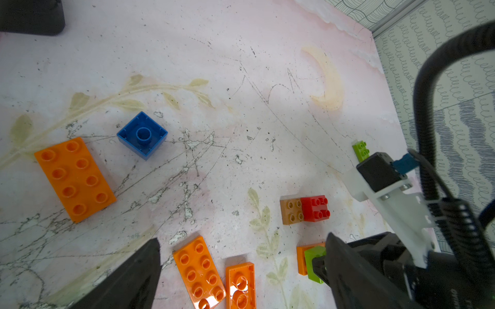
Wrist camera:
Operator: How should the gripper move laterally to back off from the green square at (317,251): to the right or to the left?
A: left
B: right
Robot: A: left
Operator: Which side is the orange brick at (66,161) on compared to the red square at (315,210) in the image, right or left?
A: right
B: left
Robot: B: left
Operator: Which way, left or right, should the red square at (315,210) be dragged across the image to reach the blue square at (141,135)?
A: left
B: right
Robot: A: left
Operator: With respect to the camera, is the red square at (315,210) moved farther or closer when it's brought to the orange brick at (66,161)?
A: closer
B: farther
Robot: A: closer
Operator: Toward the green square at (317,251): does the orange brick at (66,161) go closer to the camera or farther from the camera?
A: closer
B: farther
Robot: B: farther
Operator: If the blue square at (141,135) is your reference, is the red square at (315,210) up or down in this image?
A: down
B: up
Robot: A: down
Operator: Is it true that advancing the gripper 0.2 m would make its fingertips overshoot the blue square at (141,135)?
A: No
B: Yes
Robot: B: Yes
